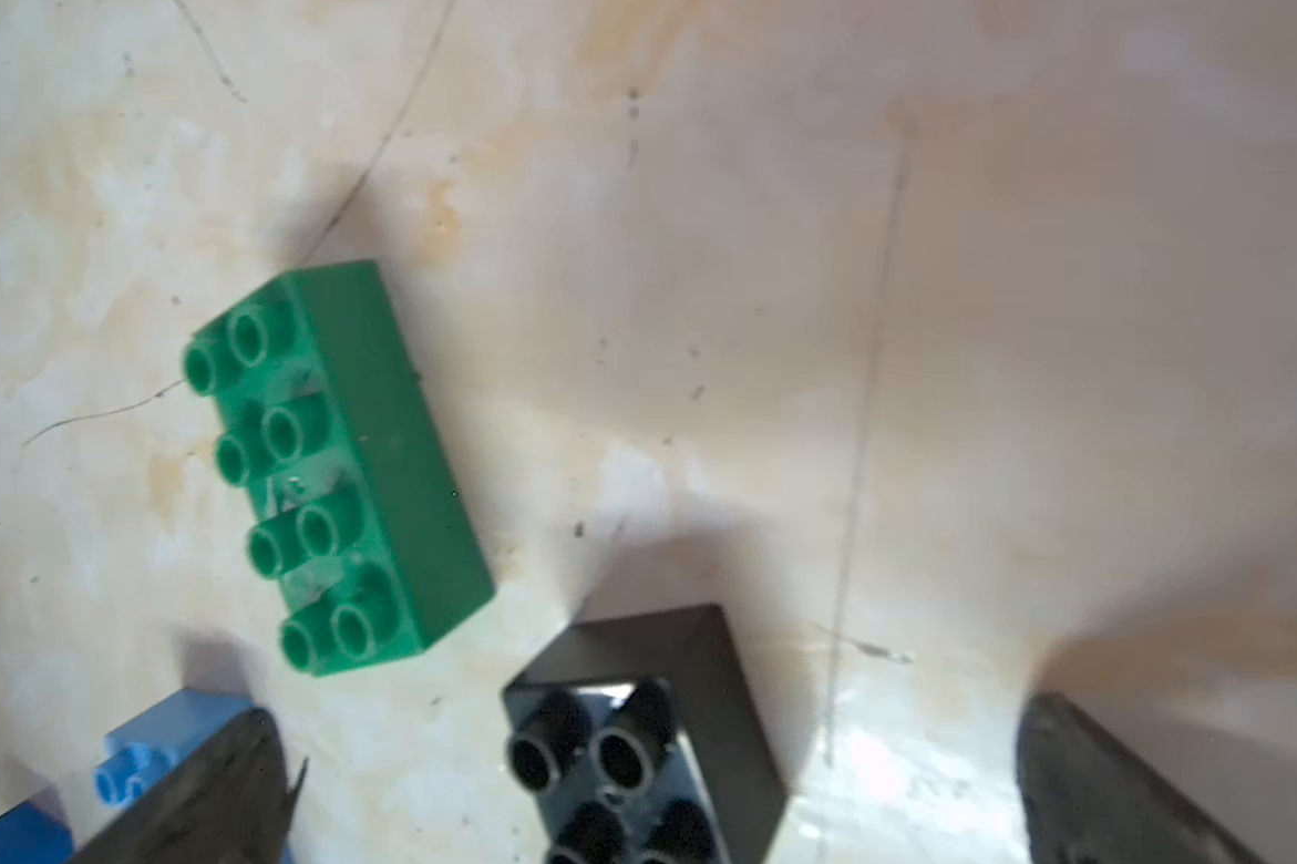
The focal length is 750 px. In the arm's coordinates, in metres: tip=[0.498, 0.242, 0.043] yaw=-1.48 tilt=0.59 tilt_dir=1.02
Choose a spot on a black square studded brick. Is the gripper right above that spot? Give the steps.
Black square studded brick: pixel (648, 784)
Where the gripper would land: (672, 726)
Offset right in the image: about -0.002 m
Offset up in the image: about -0.007 m
Image right, in the arm's axes = (cos(yaw), sin(yaw)) = (cos(-1.48), sin(-1.48)) = (0.091, -0.996)
Image up, in the arm's axes = (-sin(yaw), cos(yaw)) = (0.996, 0.091)
Move = offset right * image right + offset up * image up = -0.002 * (0.091, -0.996) + (-0.007) * (0.996, 0.091) = (-0.007, 0.001) m
Goal = tip + move = (0.498, 0.242) + (-0.007, 0.001) = (0.491, 0.243) m
Distance to move = sqrt((-0.007)^2 + 0.001^2) = 0.007 m
Lined up (within 0.02 m)? 0.007 < 0.02, so yes
